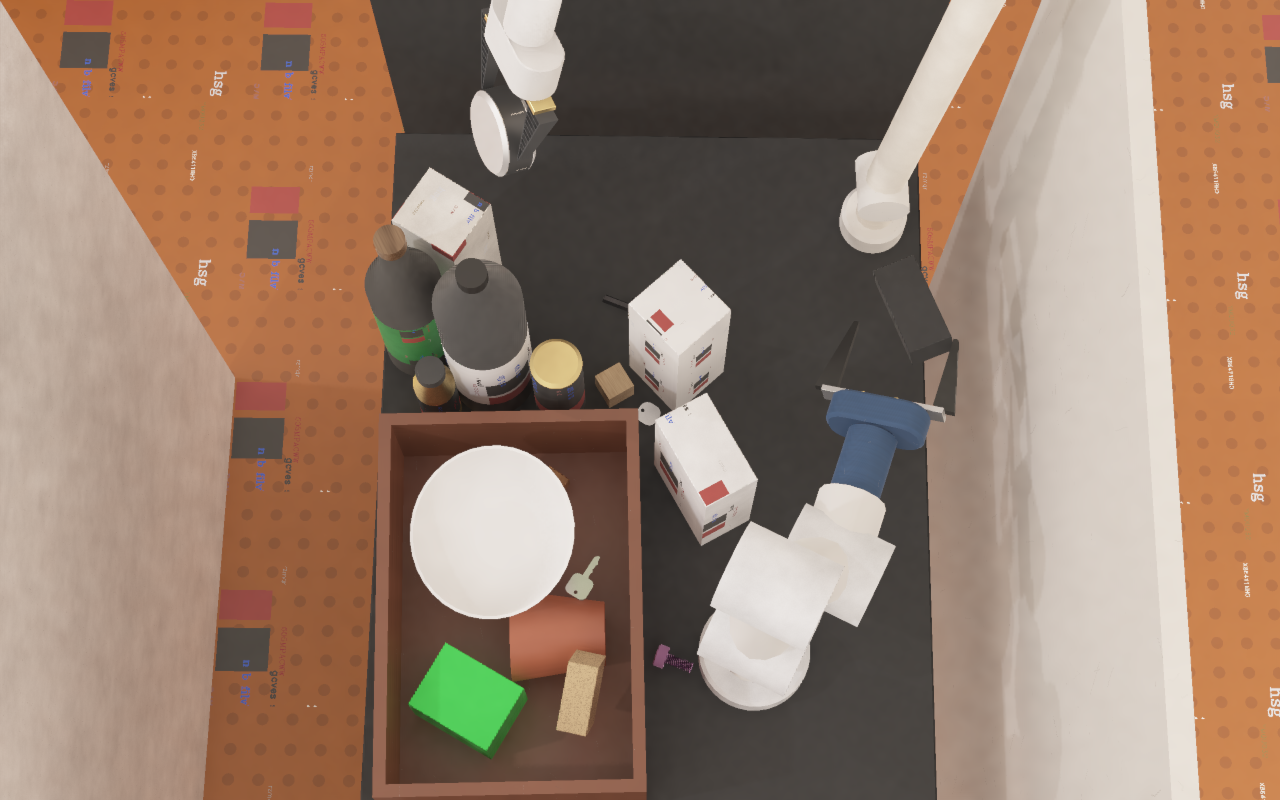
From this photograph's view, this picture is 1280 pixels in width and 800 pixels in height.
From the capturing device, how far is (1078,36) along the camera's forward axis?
5.879ft

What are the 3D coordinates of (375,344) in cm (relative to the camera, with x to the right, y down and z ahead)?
(-41.4, -8.7, 317.0)

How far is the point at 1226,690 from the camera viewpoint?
3.011 metres

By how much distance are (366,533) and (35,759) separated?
981 millimetres

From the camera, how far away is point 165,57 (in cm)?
331.6

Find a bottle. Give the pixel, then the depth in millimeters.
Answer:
[435,386], 2035 millimeters

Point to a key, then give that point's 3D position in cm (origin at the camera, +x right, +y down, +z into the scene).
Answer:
(582, 582), at (-5.8, 18.3, 203.2)

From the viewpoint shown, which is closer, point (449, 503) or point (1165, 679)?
point (1165, 679)

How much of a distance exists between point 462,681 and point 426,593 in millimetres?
133

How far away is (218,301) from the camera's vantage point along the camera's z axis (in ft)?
10.470

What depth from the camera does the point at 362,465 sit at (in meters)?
3.112

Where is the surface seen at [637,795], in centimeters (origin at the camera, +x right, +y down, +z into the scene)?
(-0.2, 38.1, 194.8)

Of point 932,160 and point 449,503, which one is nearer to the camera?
point 449,503

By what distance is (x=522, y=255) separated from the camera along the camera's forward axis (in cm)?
220.7

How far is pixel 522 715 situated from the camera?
205.6 centimetres

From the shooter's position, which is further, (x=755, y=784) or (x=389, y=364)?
(x=389, y=364)

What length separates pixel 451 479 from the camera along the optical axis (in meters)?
2.028

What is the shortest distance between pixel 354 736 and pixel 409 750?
0.973 meters

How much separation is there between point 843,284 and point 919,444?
0.296 m
